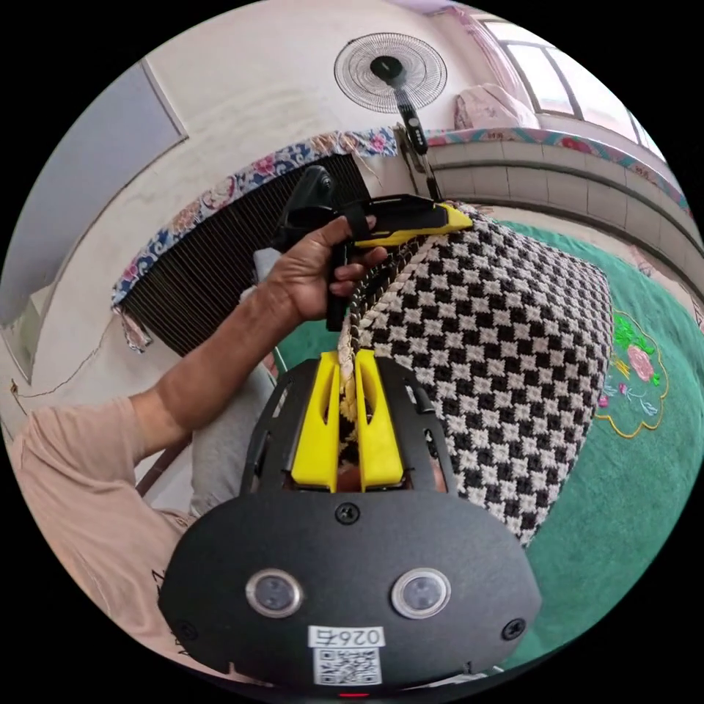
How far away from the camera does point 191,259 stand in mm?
767

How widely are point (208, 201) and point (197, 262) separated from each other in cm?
31.4

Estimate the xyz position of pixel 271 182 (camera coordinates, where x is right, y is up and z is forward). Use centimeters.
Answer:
(-42.8, 88.5, 78.0)

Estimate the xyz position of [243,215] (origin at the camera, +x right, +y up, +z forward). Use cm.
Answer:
(-56.1, 70.6, 80.5)

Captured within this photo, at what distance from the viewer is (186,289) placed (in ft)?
2.688

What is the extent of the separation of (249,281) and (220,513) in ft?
3.891

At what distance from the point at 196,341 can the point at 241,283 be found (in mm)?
422

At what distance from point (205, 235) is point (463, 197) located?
1.658m

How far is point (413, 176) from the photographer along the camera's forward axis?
1219 millimetres

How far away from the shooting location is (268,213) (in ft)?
2.830

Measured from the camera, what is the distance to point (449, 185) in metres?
1.120

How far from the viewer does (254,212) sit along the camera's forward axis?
0.826 meters

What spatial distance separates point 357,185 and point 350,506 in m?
1.431

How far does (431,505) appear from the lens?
0.044 metres

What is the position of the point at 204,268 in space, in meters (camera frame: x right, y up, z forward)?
(-0.769, 0.448, 0.827)

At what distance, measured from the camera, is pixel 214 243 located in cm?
79.9

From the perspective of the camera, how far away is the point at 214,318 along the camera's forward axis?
98.4 centimetres

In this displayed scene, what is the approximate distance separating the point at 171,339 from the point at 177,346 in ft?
0.176
